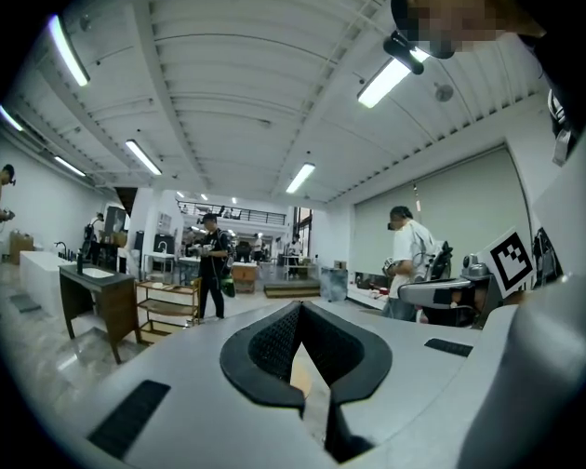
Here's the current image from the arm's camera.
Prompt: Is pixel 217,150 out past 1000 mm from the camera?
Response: Yes

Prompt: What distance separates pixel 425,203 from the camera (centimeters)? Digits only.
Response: 187

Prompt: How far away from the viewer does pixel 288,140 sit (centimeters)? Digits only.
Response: 197

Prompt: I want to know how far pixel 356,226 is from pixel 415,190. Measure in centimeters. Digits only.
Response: 171

